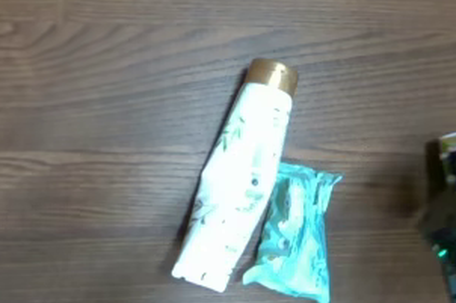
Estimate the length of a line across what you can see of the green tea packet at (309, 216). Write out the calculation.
Real size ≈ 11.4 cm
Opposite edges: (285, 293), (323, 172)
Size in the image = √((323 - 285)² + (293 - 172)²) = 127 px
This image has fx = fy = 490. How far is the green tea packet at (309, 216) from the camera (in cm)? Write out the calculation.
Depth = focal length · real size / size in the image = 490 · 11.4 / 127 = 44.0 cm
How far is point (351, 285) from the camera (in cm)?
46.6
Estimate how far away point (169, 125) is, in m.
0.47
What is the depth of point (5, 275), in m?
0.42
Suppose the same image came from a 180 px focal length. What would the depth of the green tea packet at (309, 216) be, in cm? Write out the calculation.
Depth = focal length · real size / size in the image = 180 · 11.4 / 127 = 16.2 cm
